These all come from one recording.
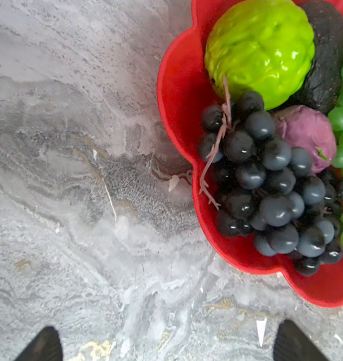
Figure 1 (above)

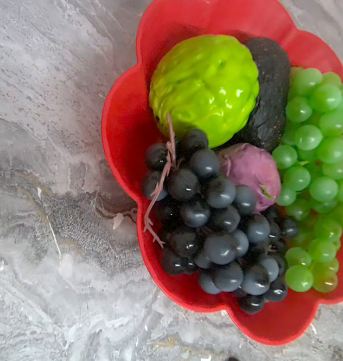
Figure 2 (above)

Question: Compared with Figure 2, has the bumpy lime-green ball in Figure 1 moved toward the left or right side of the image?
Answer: right

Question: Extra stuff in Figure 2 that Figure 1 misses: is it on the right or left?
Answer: right

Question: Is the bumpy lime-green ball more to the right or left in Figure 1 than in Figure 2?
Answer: right

